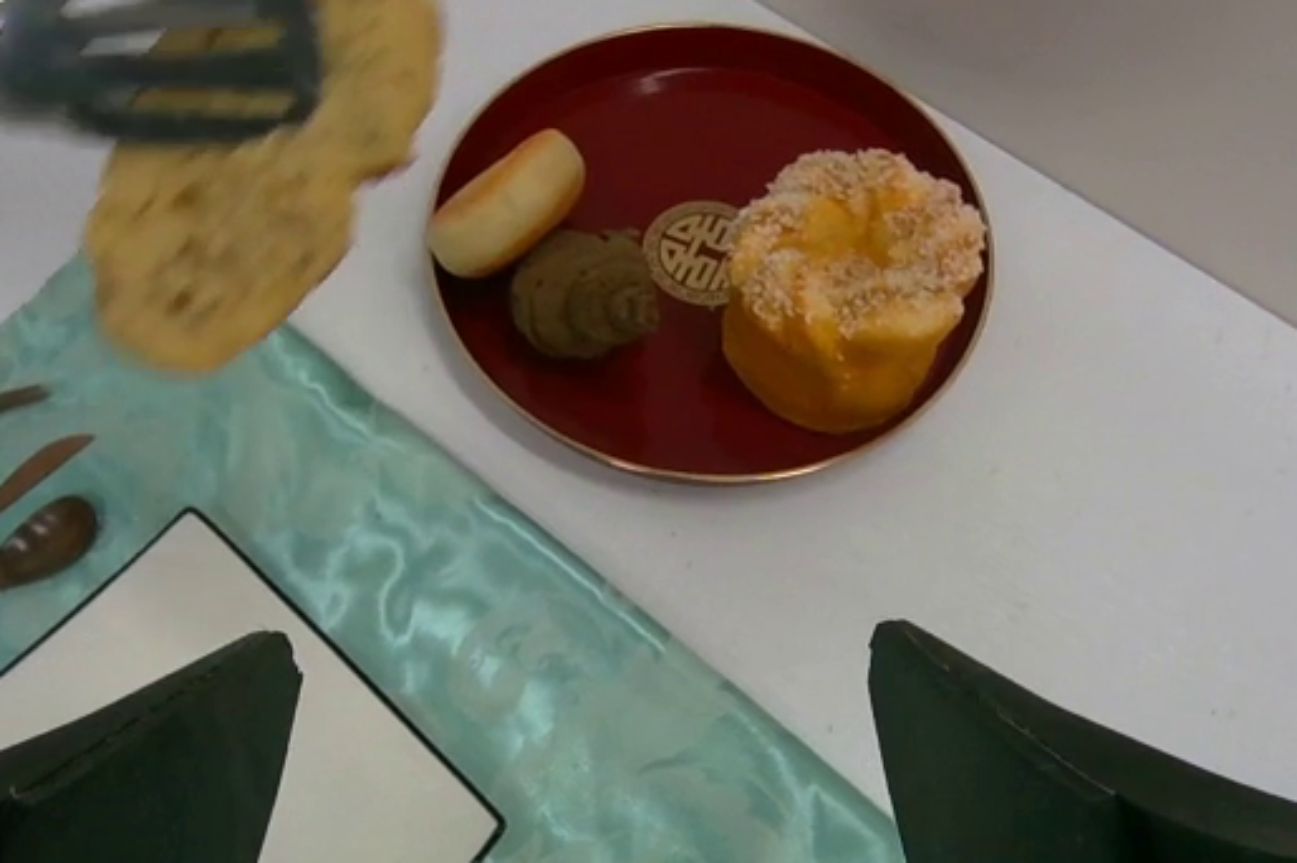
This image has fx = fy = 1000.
> Please say whether the bread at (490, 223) appears left or right of the plate at (687, 114) in the photo.
left
> Is the bread too broad to fit between fingers with a 60 millimeters opening?
No
